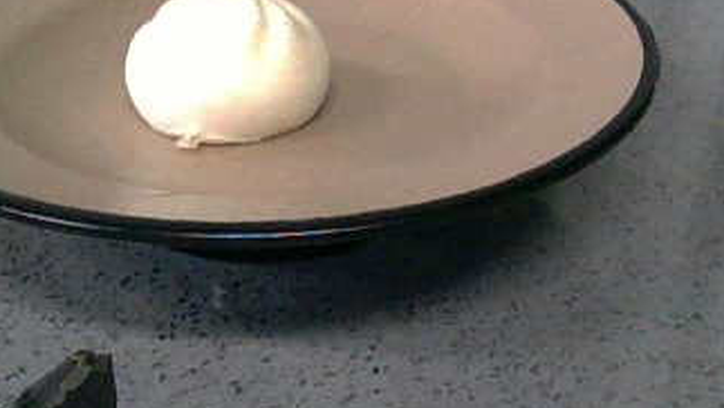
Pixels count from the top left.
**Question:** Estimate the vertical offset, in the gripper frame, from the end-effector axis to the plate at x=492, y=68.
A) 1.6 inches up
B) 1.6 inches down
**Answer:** B) 1.6 inches down

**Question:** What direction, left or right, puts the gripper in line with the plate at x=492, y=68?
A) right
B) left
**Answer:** A) right

